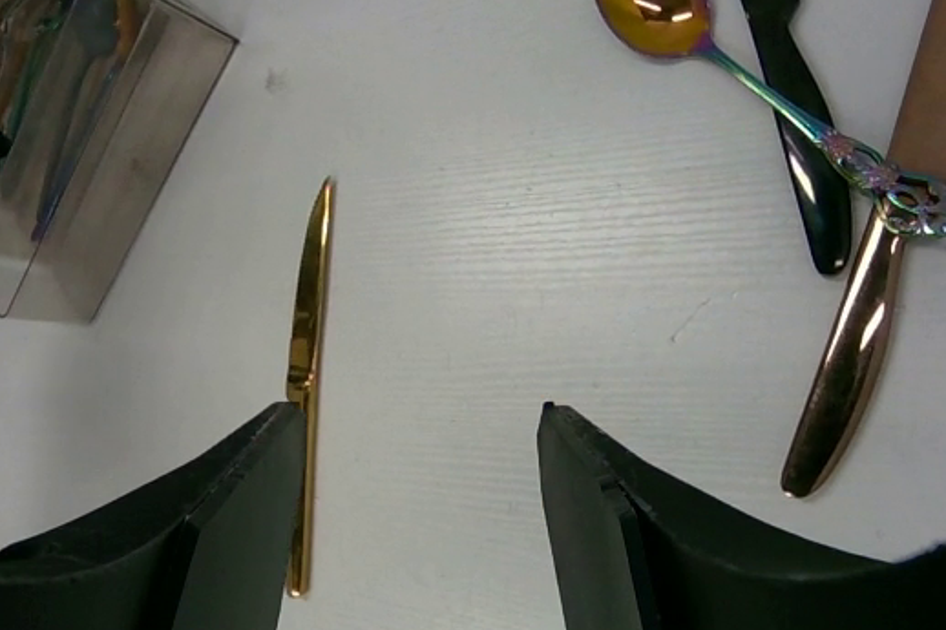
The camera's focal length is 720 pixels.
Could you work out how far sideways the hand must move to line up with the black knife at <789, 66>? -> Right: 13.2 centimetres.
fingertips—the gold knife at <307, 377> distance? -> Around 23.5 centimetres.
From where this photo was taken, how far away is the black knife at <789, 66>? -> Around 25.6 centimetres.
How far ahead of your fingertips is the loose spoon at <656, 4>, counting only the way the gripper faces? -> Around 19.0 centimetres.
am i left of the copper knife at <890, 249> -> Yes.
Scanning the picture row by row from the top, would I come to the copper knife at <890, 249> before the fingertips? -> Yes.
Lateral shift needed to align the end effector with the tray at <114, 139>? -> Left: 19.6 centimetres.
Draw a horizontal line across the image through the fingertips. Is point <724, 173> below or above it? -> Above.
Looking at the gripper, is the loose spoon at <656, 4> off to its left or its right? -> Right.
